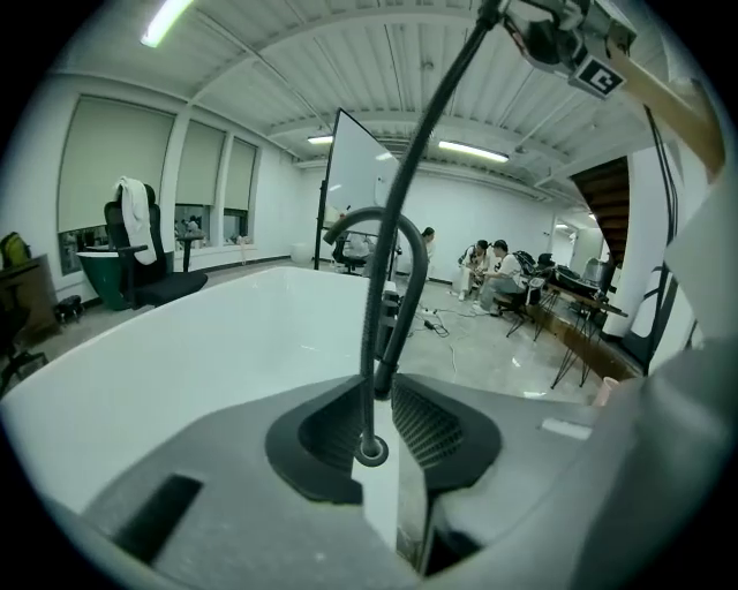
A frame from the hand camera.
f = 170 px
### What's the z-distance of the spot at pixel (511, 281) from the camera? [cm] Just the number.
218

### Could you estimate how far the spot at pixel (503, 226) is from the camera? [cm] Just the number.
340

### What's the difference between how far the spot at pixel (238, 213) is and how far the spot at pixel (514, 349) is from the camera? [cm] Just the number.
136

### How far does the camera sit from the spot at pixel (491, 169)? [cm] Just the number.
303

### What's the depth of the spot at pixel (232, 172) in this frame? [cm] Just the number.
237

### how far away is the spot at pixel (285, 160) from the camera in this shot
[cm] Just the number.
335

